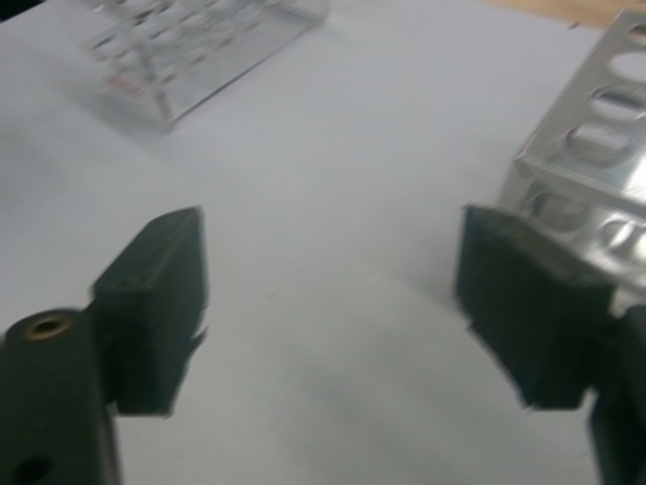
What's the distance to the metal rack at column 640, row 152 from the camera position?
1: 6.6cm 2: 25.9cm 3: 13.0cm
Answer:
3: 13.0cm
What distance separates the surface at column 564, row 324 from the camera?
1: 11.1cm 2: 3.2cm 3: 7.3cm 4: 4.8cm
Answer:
3: 7.3cm
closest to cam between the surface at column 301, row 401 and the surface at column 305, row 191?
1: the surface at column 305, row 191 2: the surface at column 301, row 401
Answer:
2: the surface at column 301, row 401
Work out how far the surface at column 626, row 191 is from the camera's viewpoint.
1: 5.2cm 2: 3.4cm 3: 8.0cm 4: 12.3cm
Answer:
4: 12.3cm
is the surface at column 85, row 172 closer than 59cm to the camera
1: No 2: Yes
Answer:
2: Yes
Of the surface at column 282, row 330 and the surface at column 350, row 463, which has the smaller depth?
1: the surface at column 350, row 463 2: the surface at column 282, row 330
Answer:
1: the surface at column 350, row 463
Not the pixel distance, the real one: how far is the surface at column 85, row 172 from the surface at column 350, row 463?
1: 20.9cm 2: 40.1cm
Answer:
1: 20.9cm
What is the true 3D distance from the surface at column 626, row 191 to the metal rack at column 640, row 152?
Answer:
1.7cm
